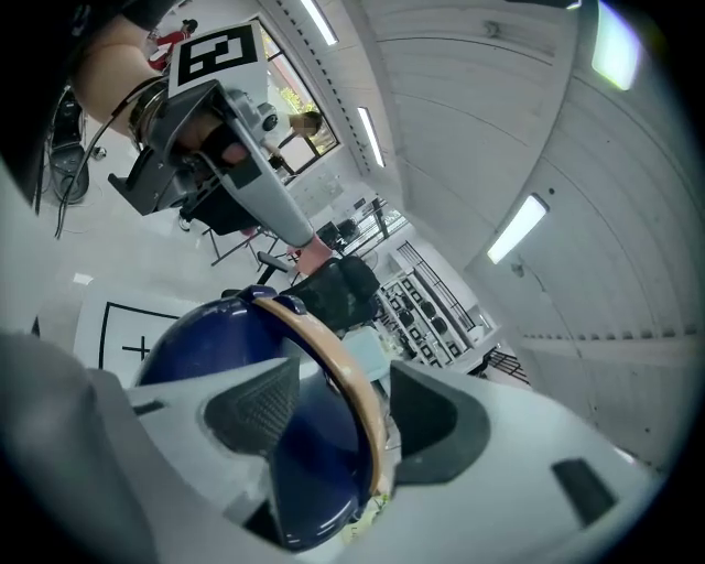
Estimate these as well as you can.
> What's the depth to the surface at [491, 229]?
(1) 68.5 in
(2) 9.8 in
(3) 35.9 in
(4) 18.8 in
(1) 68.5 in
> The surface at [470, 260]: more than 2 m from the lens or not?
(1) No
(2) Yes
(2) Yes
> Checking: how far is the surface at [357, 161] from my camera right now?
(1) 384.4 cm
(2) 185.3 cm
(1) 384.4 cm
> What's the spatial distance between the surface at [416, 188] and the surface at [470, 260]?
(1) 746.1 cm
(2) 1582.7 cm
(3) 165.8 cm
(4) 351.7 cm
(3) 165.8 cm
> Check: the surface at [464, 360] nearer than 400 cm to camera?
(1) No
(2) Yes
(2) Yes
